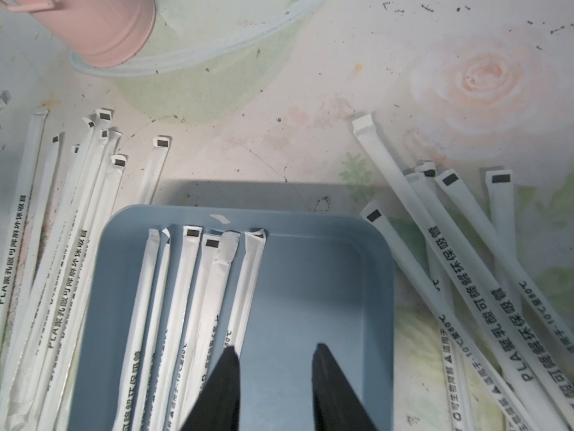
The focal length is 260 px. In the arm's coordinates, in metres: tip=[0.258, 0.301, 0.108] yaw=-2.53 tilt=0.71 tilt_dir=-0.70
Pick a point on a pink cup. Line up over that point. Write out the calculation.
Pink cup: at (89, 0)
Going straight down, the gripper lands at: (298, 313)
Offset right in the picture ≈ -0.154 m
Offset up in the picture ≈ 0.218 m
Picture right, in the arm's axes = (cos(yaw), sin(yaw)) = (cos(-2.53), sin(-2.53)) = (-0.819, -0.574)
Picture up, in the arm's axes = (-sin(yaw), cos(yaw)) = (0.574, -0.819)
Move = offset right × picture right + offset up × picture up = -0.154 × (-0.819, -0.574) + 0.218 × (0.574, -0.819) = (0.251, -0.090) m
Target = tip + move = (0.258, 0.301) + (0.251, -0.090) = (0.509, 0.211) m
Distance to move = √(0.251² + (-0.090)²) = 0.267 m
Lined up before moving (within 0.02 m)? 0.267 ≥ 0.02, so no
